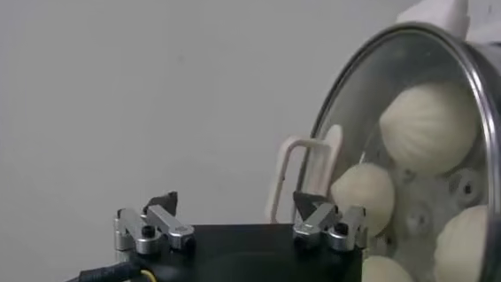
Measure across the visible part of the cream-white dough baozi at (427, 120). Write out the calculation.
True size ~ 7.2 cm
Edges: (419, 85), (441, 172)
Size in pixels = sqrt((441 - 419)**2 + (172 - 85)**2) = 90 px
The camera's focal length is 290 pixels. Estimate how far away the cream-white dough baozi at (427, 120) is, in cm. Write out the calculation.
Depth = focal length * true size / size in pixels = 290 * 7.2 / 90 = 23.2 cm
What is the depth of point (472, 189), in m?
0.210
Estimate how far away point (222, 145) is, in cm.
58.2
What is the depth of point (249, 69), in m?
0.581
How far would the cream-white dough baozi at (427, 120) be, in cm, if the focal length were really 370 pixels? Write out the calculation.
Depth = focal length * true size / size in pixels = 370 * 7.2 / 90 = 29.6 cm
